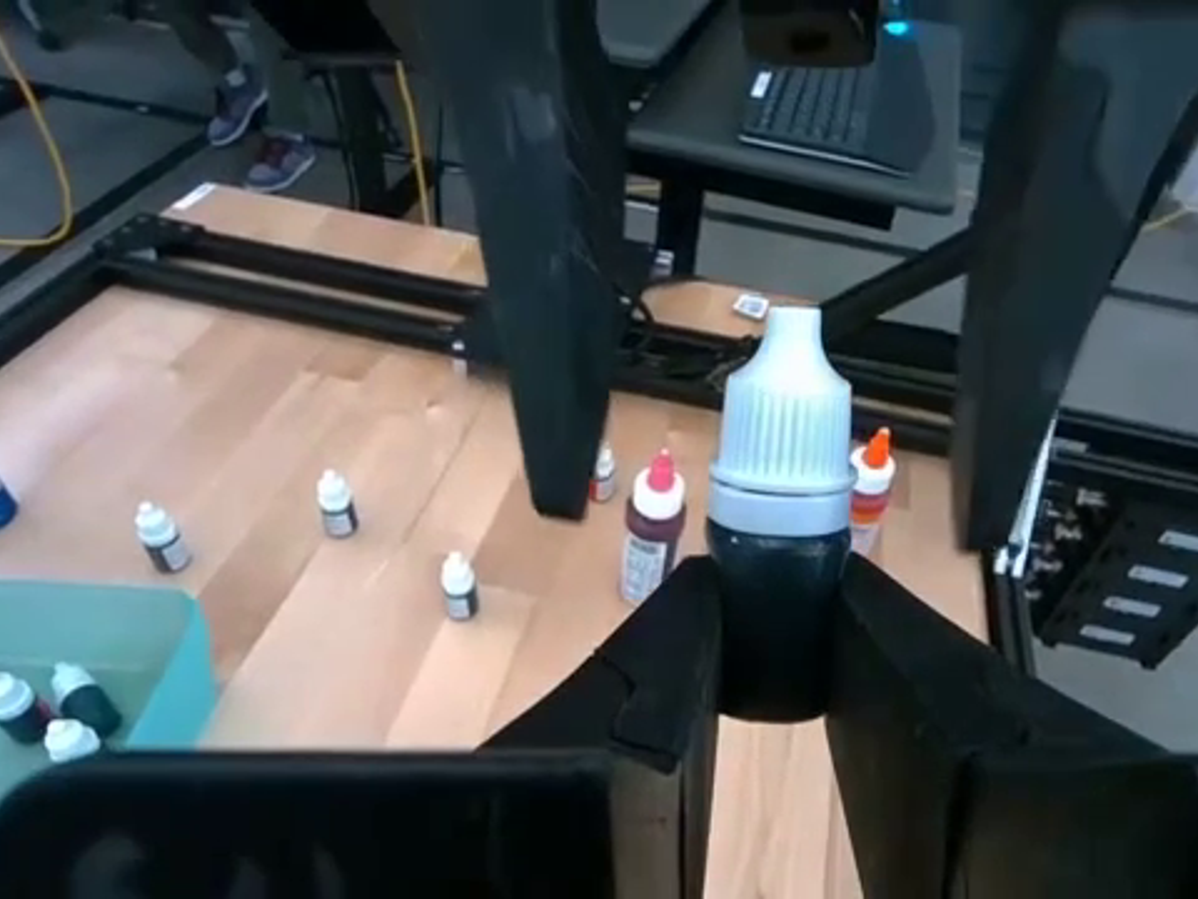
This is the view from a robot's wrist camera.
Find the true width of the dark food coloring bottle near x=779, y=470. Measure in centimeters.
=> Around 1.7 centimeters.
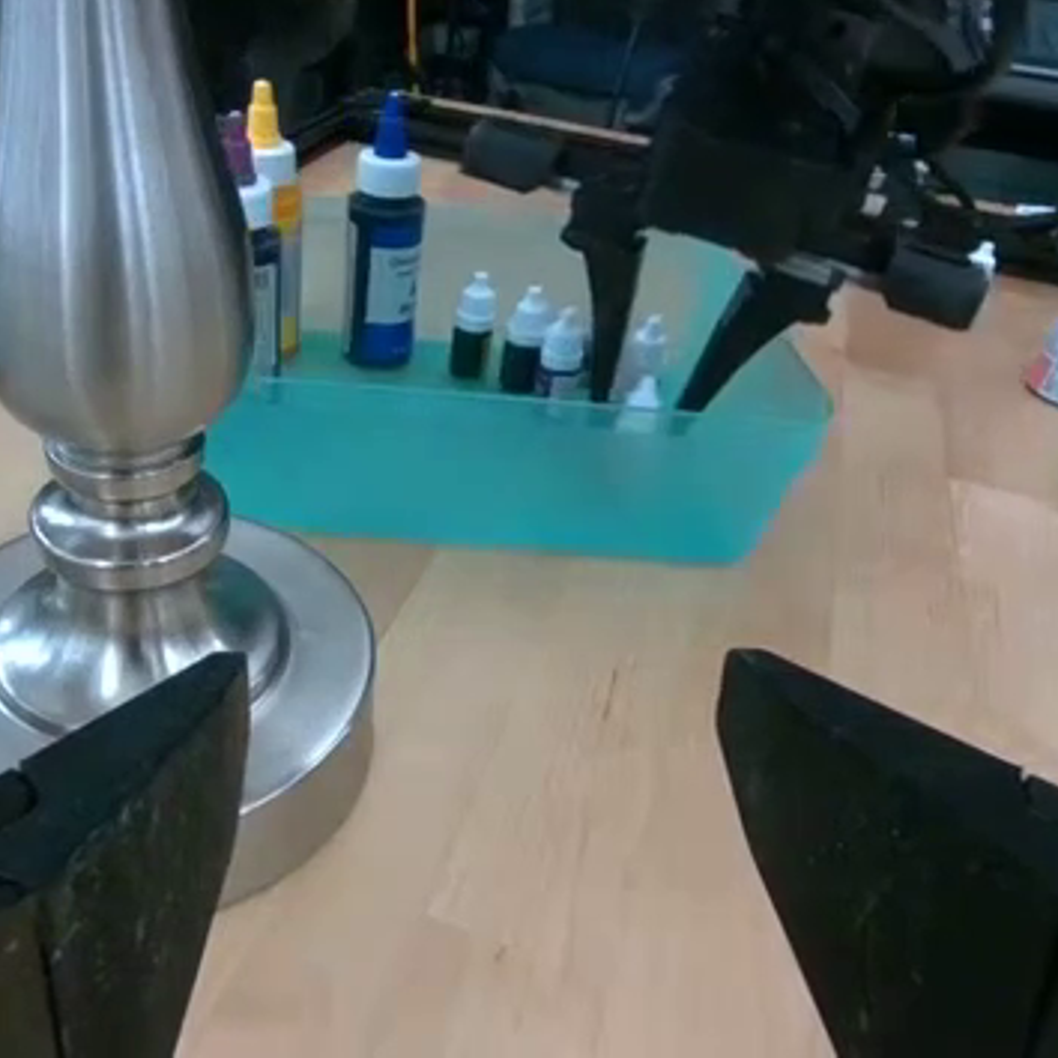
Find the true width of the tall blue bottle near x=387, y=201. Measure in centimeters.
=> Around 3.3 centimeters.
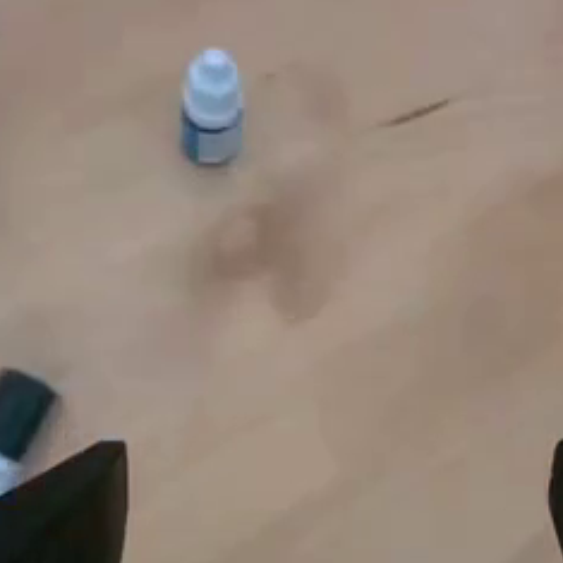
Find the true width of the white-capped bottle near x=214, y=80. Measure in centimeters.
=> Around 1.8 centimeters.
